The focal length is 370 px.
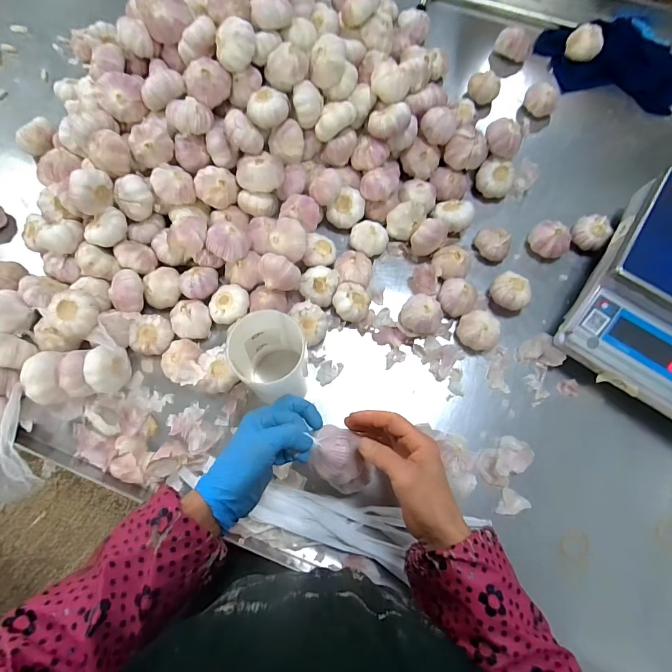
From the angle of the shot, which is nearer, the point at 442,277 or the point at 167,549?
the point at 167,549

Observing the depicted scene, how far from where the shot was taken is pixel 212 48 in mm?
540

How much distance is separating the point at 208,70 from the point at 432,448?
1.908 feet

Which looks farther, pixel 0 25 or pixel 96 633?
pixel 0 25

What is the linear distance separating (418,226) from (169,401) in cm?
44.4

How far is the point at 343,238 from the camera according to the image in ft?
2.000

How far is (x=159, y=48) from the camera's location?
1.856 ft

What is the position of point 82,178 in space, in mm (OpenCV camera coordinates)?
(-334, -208, 493)

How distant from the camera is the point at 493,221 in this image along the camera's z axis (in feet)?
2.077

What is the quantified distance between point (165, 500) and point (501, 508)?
15.91 inches

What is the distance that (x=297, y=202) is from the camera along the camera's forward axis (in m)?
0.549

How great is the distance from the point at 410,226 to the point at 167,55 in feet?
1.487

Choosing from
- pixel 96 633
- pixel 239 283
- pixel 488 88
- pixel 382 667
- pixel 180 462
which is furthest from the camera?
pixel 488 88

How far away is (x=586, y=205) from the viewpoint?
647 millimetres

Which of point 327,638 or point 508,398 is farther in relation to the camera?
point 508,398

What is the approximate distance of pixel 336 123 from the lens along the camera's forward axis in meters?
0.548

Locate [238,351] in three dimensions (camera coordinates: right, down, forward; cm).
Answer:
(-11.5, 1.8, 43.8)

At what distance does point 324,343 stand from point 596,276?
1.291 feet

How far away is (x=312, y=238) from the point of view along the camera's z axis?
55.7cm

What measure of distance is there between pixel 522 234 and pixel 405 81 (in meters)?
0.304

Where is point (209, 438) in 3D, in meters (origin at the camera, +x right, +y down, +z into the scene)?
(-0.171, 0.139, 0.505)

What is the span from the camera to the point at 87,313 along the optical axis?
495 millimetres

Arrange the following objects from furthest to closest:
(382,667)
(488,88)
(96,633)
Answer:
(488,88) → (96,633) → (382,667)
